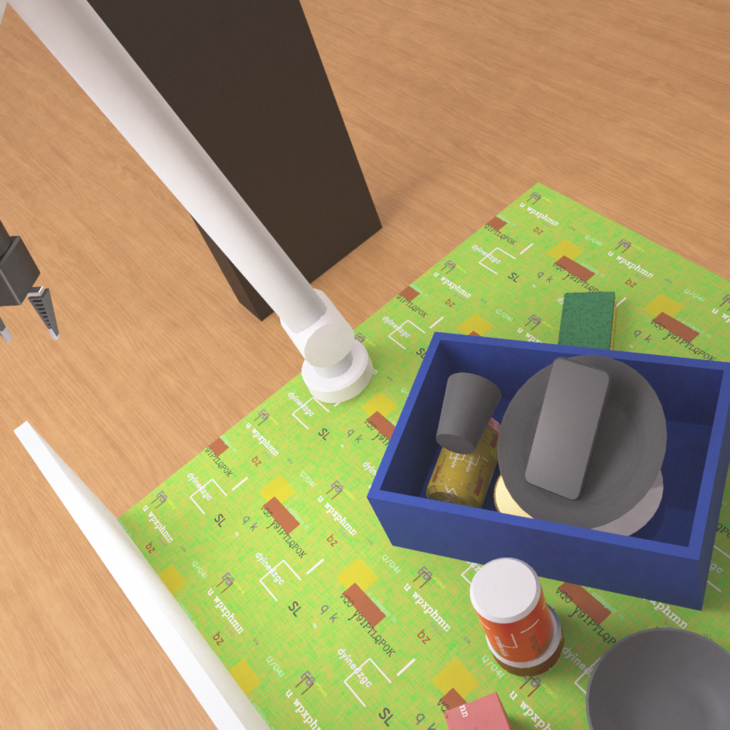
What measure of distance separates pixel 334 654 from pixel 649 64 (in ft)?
6.83

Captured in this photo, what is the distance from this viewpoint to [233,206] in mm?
1154

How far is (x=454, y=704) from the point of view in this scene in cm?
109.4

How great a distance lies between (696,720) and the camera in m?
1.01

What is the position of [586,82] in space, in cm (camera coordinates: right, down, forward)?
(61.8, -78.6, 270.7)

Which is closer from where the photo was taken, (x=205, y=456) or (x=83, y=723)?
(x=205, y=456)

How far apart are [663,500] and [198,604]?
1.993 feet

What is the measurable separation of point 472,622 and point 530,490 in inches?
6.72

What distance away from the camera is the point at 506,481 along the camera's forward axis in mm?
1163

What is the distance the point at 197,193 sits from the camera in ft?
3.66

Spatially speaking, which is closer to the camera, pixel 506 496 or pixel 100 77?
pixel 100 77

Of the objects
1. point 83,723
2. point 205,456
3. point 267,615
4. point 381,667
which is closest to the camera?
point 381,667

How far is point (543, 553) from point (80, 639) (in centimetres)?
126.0

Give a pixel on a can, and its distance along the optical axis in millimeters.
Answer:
(512, 609), 990 millimeters

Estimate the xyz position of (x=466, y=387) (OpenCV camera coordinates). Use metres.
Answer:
(0.124, 0.028, 1.194)

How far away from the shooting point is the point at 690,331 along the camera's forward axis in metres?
1.32

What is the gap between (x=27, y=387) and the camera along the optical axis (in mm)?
2564

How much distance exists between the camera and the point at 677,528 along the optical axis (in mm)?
1148
